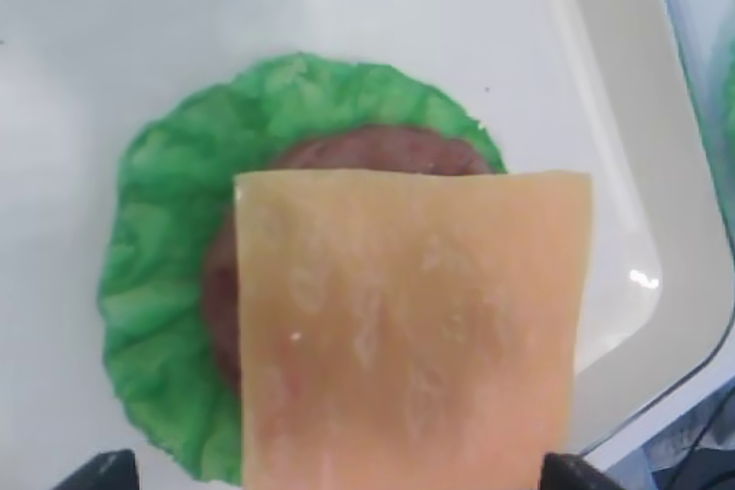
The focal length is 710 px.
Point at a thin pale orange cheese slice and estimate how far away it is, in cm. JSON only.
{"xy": [411, 301], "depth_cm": 15.4}
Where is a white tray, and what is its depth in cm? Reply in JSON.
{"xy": [7, 108], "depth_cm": 17.2}
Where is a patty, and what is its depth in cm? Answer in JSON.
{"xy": [385, 149], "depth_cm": 16.2}
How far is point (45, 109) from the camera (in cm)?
17.5
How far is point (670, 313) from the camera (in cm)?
25.4
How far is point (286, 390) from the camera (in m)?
0.155
